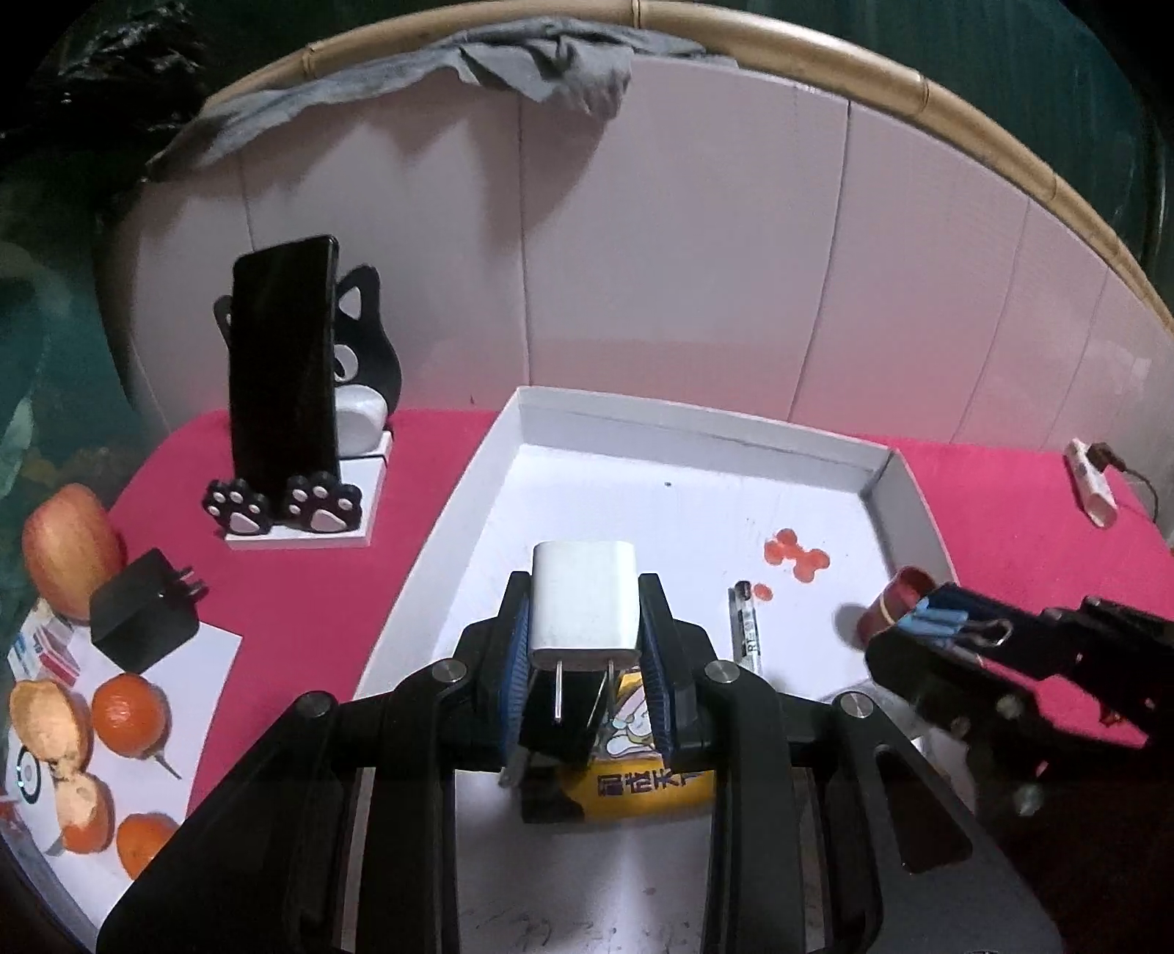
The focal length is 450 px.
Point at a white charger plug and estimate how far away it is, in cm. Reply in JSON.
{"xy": [585, 602], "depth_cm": 9.8}
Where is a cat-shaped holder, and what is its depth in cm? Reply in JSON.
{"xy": [366, 344], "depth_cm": 23.9}
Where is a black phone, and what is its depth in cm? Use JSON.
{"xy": [282, 366], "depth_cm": 20.2}
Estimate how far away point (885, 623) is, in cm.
16.9
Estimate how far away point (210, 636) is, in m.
0.17
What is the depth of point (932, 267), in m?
0.22
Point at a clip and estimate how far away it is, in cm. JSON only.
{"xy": [942, 615], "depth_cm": 10.0}
